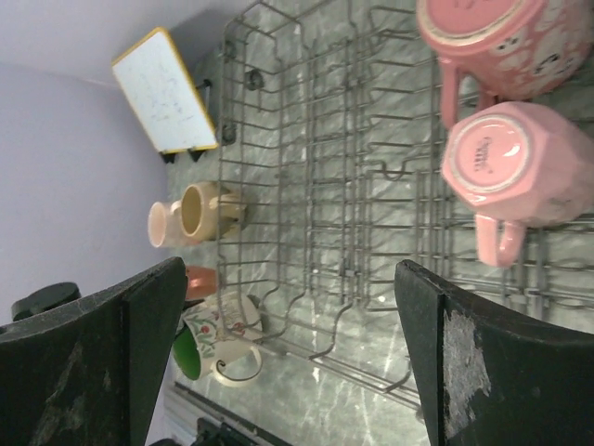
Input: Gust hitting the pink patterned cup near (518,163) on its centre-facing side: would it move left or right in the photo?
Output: Right.
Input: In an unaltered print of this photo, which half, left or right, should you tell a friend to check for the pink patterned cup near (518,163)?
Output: Right.
